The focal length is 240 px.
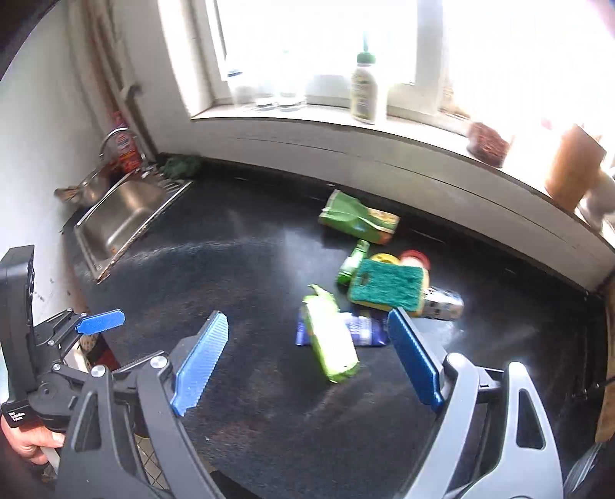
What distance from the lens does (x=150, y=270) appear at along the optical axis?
41.5 cm

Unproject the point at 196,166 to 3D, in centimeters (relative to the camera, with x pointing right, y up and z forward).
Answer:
(-33.1, 25.0, 60.4)

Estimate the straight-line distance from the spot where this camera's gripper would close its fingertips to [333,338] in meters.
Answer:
0.144

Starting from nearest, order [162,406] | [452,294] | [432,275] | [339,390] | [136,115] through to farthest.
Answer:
[162,406] < [339,390] < [452,294] < [432,275] < [136,115]

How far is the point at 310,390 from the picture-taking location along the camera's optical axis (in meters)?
0.268

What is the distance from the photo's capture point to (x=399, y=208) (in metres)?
0.401

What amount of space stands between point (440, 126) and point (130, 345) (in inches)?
26.98

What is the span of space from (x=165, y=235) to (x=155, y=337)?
0.250 m

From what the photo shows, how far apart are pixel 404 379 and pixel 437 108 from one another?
0.431 m

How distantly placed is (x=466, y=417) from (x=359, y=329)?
0.274m

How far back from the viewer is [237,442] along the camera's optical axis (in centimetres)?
22.3

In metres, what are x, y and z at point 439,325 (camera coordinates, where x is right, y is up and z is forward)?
(0.195, -0.110, 0.301)

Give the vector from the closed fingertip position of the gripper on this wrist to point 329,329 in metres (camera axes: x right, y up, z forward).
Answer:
(0.022, -0.055, 0.134)

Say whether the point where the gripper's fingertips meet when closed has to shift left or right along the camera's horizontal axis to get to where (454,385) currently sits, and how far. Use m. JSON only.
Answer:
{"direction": "right", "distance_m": 0.046}

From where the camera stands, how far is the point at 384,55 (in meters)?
0.282

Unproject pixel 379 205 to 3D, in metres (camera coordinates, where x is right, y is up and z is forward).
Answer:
(0.132, 0.085, 0.419)

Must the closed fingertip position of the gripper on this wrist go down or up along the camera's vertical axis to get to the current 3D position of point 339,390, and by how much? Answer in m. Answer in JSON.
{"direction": "down", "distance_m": 0.143}

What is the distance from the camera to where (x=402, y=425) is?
8.78 inches

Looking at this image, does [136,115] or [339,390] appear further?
[136,115]

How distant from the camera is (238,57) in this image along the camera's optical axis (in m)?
0.370

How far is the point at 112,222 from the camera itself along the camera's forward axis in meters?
0.720

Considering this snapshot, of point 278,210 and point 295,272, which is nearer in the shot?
point 295,272

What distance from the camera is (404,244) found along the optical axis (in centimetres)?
39.8

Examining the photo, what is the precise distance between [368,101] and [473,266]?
33.9 centimetres

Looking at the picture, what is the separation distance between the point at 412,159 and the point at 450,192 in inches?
3.37

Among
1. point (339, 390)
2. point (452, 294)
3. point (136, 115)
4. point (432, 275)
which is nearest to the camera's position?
point (339, 390)

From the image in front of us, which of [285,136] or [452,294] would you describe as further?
[285,136]
